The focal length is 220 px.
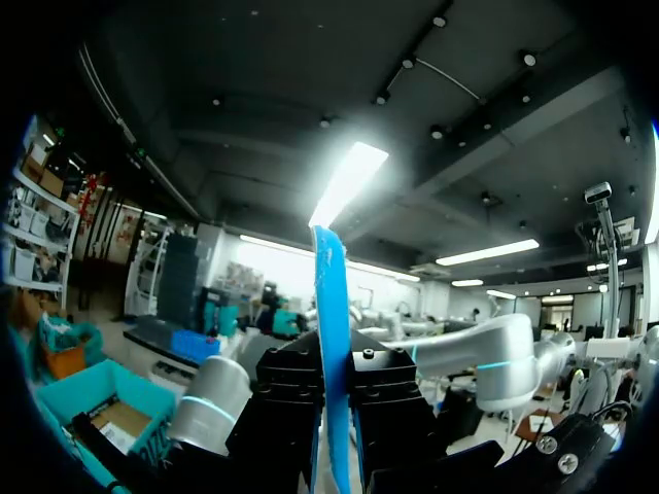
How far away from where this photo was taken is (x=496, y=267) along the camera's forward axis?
4370 mm

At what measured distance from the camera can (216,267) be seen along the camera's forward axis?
187.26 inches

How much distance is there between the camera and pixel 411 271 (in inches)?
206.58

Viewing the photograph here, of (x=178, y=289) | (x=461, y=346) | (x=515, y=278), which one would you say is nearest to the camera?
(x=461, y=346)

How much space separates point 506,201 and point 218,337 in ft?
12.744

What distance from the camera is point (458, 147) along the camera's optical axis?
1.712 meters

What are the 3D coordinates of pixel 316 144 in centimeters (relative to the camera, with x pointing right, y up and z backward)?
(-24.6, 138.6, -253.1)

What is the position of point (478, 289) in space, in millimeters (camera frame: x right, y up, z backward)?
(4072, -1044, -5227)

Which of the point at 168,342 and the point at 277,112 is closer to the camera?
the point at 168,342

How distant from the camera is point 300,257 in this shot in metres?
5.141

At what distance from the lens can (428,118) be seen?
5.620 ft

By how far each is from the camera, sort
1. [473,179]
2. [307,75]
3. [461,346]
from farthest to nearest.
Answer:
[473,179], [307,75], [461,346]

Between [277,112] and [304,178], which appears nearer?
[277,112]

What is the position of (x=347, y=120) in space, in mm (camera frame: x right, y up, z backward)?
(125, 1436, -2053)

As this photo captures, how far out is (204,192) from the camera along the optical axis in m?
3.966

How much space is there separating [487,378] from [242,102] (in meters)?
2.919

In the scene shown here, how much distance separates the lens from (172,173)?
2853mm

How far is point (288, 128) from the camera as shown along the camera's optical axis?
7.601 feet

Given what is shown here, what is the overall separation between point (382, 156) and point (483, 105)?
1.172 metres

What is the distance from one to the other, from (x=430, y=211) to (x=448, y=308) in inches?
138.27

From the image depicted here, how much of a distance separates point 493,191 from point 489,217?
0.685 m

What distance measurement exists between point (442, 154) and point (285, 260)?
4.065 meters

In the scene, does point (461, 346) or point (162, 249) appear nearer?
point (461, 346)
